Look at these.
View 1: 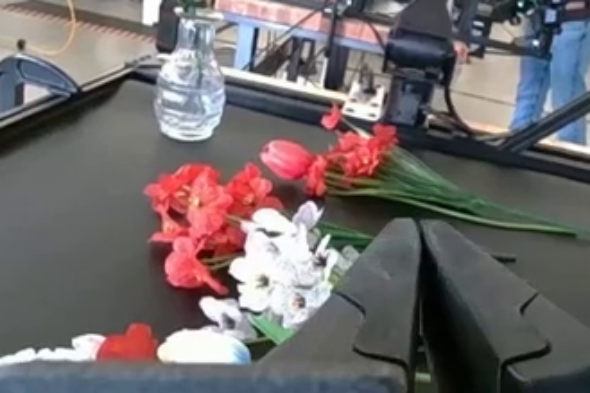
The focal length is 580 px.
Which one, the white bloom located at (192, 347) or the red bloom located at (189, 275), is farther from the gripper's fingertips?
the red bloom
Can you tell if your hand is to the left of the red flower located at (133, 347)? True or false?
false
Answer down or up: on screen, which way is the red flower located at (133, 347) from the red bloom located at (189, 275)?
down
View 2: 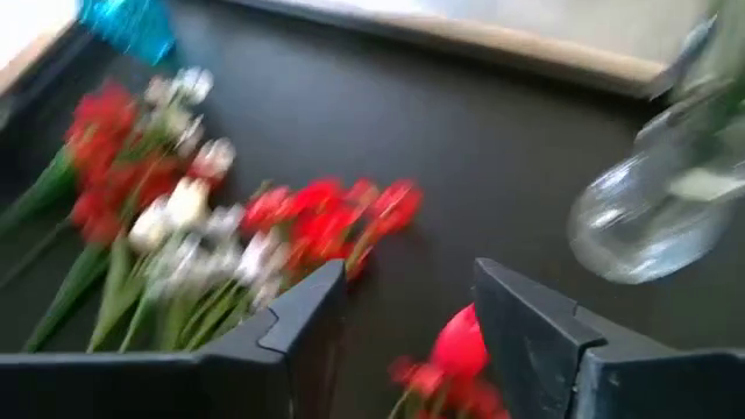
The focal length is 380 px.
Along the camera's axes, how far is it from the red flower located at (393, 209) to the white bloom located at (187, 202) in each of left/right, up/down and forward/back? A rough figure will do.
left: 19 centimetres, then up: 1 centimetre, then forward: 5 centimetres
